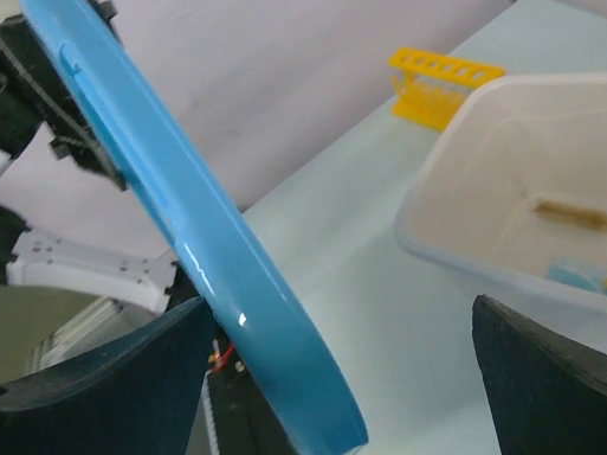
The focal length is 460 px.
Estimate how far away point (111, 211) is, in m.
0.897
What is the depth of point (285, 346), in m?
0.126
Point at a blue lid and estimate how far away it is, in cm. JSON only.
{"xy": [226, 263], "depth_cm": 13.2}
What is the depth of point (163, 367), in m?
0.105
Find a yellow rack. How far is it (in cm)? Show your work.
Pixel: (433, 85)
Endpoints: (432, 127), (448, 55)
Size in the image = √((448 - 432)² + (127 - 55)²) = 74 px
True size ≈ 11.6 cm
Distance from the camera = focal length × true size / size in the image = 460 × 11.6 / 74 = 72.1 cm
